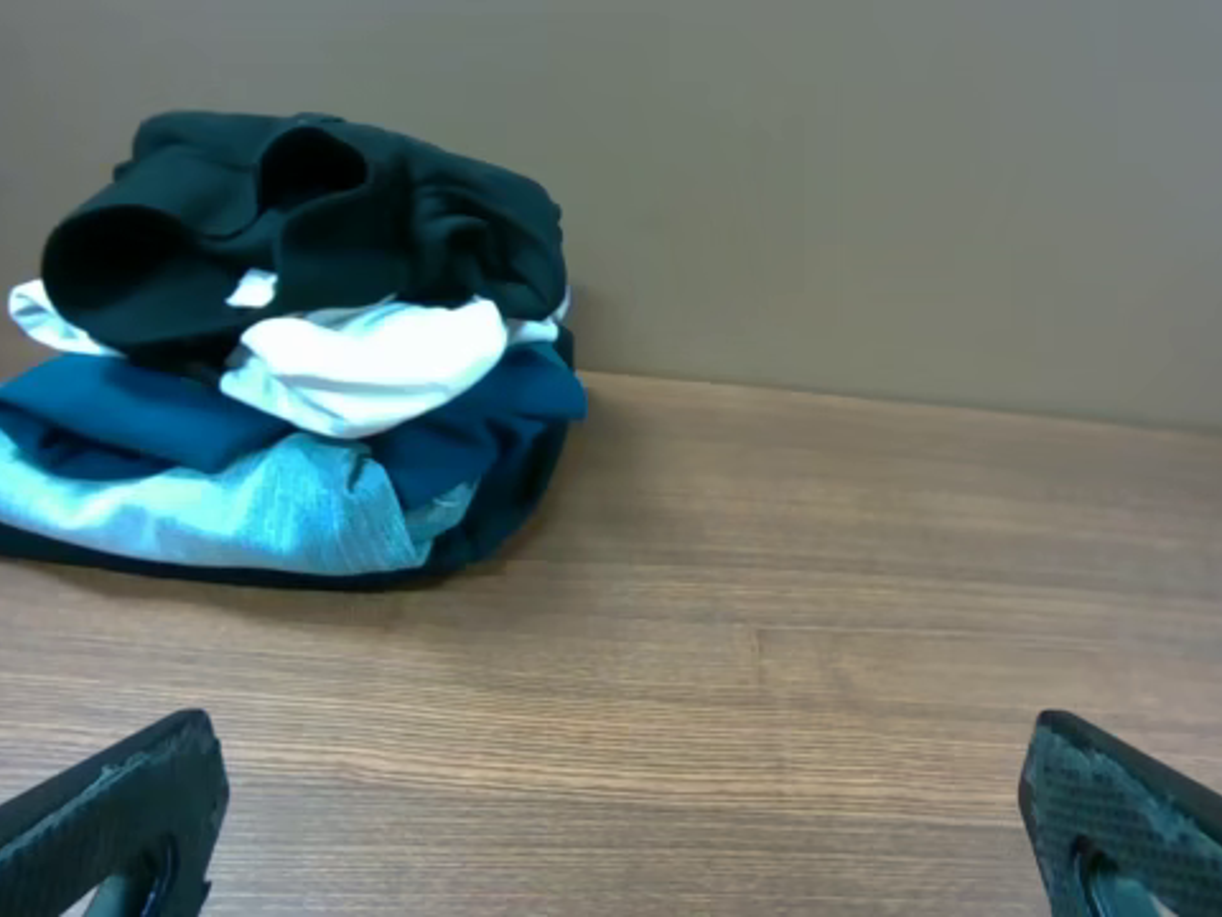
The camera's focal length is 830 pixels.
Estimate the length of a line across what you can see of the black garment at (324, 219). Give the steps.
Real size ≈ 23.4 cm
Endpoints: (45, 262), (541, 187)
Size in pixels = √((541 - 45)² + (262 - 187)²) = 502 px
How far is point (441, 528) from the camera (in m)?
0.376
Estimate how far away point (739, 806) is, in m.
0.302
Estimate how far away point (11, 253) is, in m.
0.581
